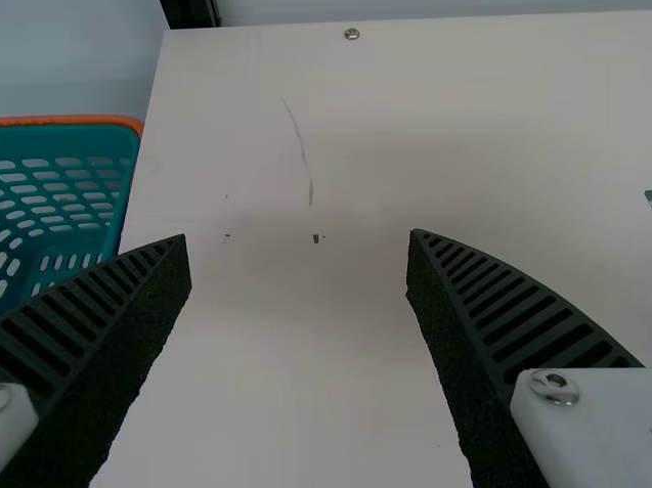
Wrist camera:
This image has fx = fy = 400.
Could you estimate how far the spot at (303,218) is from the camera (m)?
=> About 0.271 meters from the camera.
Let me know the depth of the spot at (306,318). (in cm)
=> Estimated at 24.2 centimeters.
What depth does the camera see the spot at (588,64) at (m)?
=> 0.339 meters from the camera.
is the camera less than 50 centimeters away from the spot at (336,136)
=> yes
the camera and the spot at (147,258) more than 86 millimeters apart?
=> yes
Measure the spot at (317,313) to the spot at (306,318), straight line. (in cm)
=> Best guess: 0.8 centimeters.
